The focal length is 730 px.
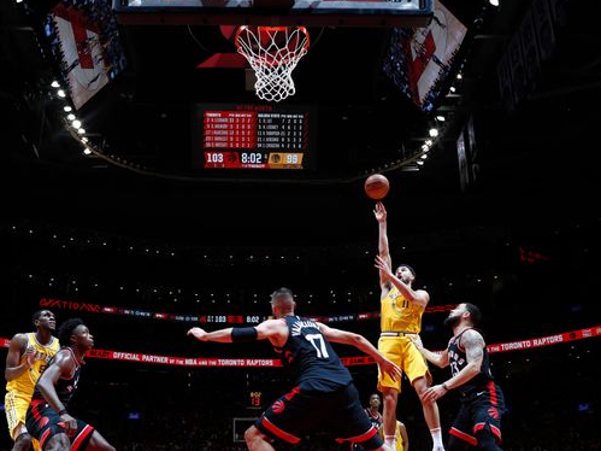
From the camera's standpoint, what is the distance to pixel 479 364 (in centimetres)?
693

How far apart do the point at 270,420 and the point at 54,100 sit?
1398cm

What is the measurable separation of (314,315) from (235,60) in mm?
15515

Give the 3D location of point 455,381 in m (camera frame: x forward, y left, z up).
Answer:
(6.74, -1.42, -1.43)

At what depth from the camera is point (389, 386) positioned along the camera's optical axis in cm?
772

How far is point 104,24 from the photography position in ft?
49.9

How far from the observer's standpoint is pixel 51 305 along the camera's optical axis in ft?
88.0

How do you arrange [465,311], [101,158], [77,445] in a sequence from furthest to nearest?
[101,158] → [465,311] → [77,445]

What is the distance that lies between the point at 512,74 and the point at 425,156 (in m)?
5.42

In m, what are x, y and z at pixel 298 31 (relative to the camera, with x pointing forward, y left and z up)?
(13.13, 0.05, 3.46)

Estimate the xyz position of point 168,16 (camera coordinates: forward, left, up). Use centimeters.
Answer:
(843, 153, 242)

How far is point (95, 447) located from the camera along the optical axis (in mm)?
6357

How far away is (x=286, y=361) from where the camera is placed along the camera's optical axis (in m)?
6.19

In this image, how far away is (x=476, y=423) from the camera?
684 cm

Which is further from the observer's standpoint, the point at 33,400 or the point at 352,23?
the point at 352,23

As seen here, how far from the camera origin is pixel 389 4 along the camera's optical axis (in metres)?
8.63

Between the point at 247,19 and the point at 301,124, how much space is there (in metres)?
8.67

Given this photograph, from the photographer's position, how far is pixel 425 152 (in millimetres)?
20298

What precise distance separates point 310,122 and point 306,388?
39.3 ft

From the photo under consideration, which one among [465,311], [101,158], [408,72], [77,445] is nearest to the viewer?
[77,445]

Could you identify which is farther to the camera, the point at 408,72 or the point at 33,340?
the point at 408,72

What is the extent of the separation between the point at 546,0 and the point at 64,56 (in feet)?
31.2
